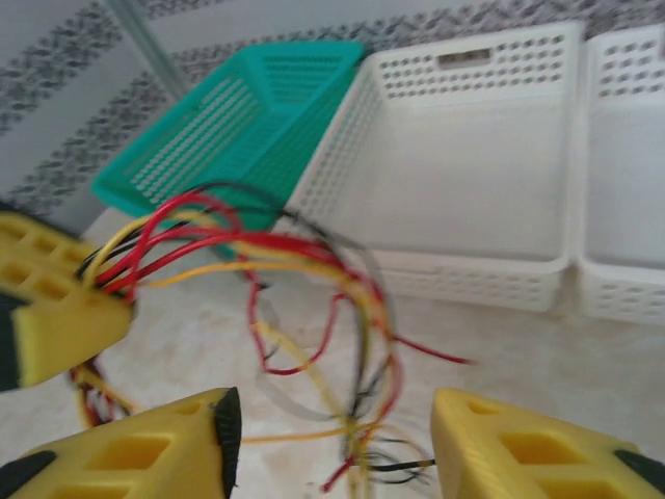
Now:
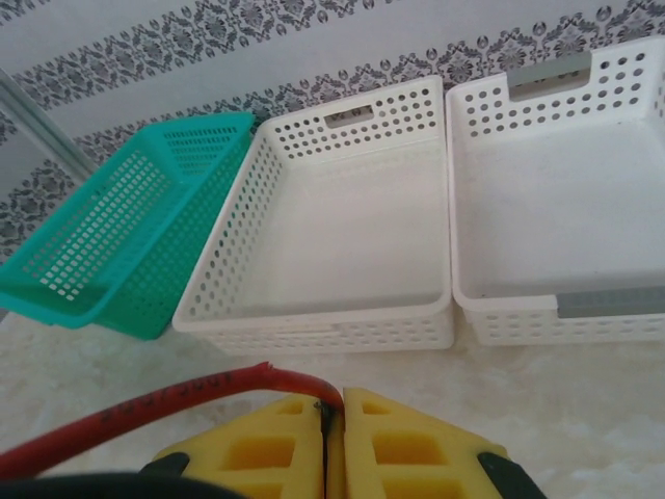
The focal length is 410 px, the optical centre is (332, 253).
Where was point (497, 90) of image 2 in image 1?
[647, 45]
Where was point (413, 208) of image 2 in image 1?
[520, 165]
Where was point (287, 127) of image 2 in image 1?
[394, 63]
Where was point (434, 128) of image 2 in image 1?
[559, 82]
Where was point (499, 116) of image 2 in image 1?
[640, 76]
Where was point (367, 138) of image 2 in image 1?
[479, 85]
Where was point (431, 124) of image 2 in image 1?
[556, 77]
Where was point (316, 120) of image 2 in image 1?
[427, 58]
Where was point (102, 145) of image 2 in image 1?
[198, 62]
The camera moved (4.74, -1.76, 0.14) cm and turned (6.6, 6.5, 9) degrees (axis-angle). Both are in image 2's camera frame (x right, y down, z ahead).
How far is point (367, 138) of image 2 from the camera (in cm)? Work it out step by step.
In image 1: (479, 85)
Lens distortion: small
With the camera's turn undone = (479, 85) rotated by (-6.6, -6.5, -9) degrees = (401, 126)
Shift in x = 401 - 367 = 34 px
Pixels from centre = 401 - 332 = 69 px
Depth = (focal length × move right - pixels from centre × move ahead) / shift = (410 × 4.74 - 69 × 0.14) / 34 = (1943.4 - 9.66) / 34 = 1933.74 / 34 = 56.9 cm
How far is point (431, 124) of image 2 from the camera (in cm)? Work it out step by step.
In image 1: (556, 77)
Lens distortion: small
With the camera's turn undone = (556, 77) rotated by (-6.6, -6.5, -9) degrees = (467, 111)
Shift in x = 467 - 431 = 36 px
Pixels from centre = 467 - 332 = 135 px
Depth = (focal length × move right - pixels from centre × move ahead) / shift = (410 × 4.74 - 135 × 0.14) / 36 = (1943.4 - 18.9) / 36 = 1924.5 / 36 = 53.5 cm
